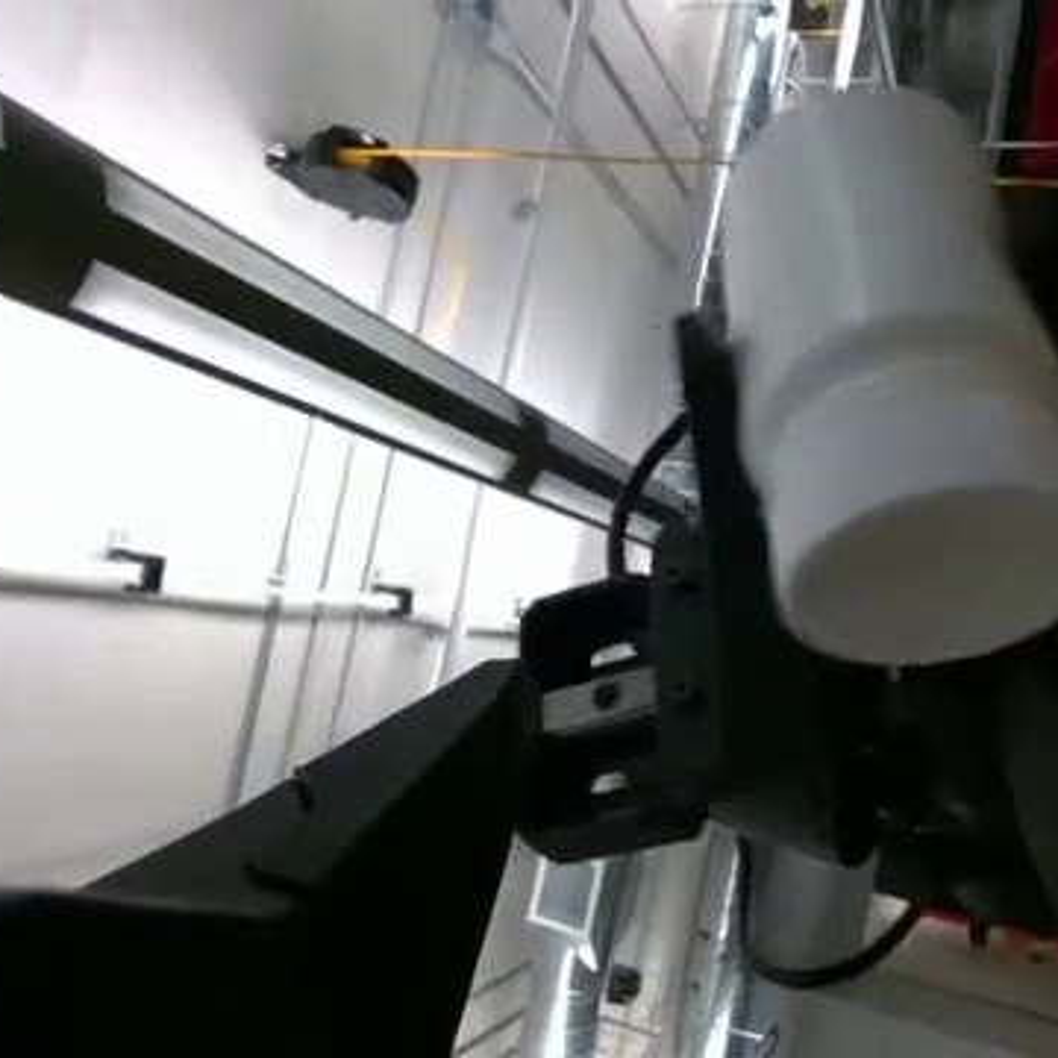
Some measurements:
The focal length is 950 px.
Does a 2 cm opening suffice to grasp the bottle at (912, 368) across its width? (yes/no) no
